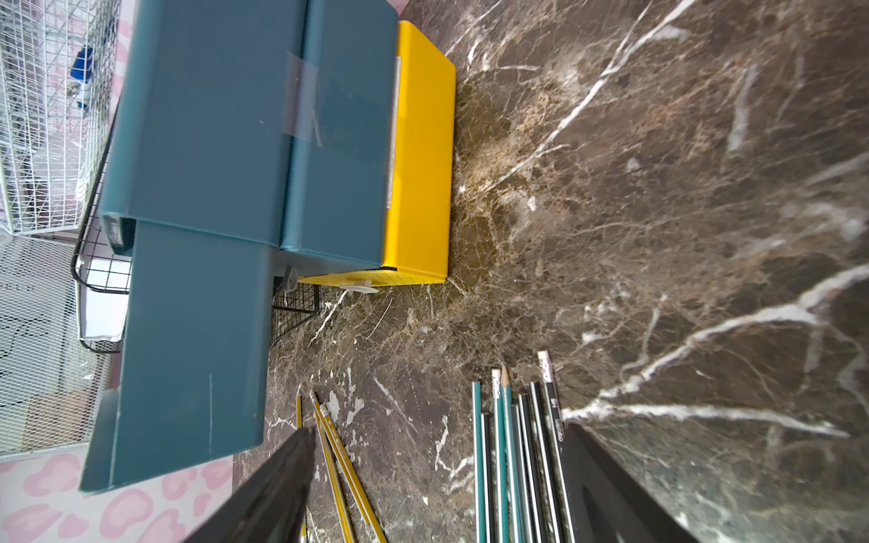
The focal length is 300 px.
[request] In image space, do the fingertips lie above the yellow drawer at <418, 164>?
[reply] No.
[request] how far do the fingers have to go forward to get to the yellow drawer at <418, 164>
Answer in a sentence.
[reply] Looking down the gripper's axis, the fingertips are behind the yellow drawer at <418, 164> by 8.2 in.
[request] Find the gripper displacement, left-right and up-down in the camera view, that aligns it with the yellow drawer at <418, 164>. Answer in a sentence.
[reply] Lining up the fingers on the yellow drawer at <418, 164> means moving them 0.5 in left and 1.9 in up.
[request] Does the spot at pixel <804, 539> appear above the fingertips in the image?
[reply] No.
